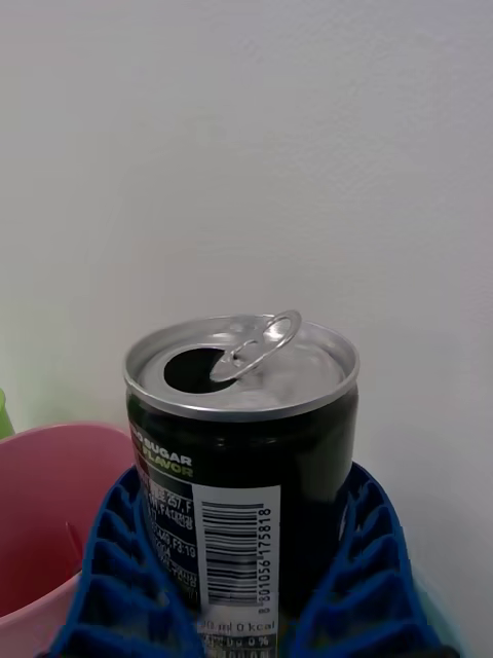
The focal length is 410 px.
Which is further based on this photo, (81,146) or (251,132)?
(81,146)

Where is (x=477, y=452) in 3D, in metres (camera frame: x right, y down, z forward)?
(0.134, 0.069, 0.228)

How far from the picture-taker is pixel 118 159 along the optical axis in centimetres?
28.0

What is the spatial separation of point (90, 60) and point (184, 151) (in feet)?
0.301

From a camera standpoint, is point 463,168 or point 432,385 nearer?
point 463,168

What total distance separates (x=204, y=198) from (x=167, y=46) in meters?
0.088

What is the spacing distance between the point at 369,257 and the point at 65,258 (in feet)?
0.854

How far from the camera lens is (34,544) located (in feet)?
1.100

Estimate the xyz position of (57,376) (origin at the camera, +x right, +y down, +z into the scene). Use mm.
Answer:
(-200, 48, 434)

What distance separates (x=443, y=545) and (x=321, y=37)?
0.308m

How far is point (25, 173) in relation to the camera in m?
0.334

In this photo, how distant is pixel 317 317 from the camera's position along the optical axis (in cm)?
24.8

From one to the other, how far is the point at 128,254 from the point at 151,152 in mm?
79

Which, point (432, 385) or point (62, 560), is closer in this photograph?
point (432, 385)

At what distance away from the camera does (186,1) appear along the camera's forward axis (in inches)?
8.71

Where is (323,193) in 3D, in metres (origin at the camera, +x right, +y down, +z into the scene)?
(0.044, -0.075, 0.218)

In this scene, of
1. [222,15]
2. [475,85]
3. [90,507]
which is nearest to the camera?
[475,85]

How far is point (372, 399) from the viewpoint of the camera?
0.822 ft

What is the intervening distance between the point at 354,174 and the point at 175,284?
0.147 m

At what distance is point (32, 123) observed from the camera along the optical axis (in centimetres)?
30.9

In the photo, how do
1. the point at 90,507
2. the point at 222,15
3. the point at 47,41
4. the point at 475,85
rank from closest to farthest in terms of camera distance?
the point at 475,85, the point at 222,15, the point at 47,41, the point at 90,507

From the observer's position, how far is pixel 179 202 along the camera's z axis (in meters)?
0.267

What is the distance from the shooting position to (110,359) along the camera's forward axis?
373 mm
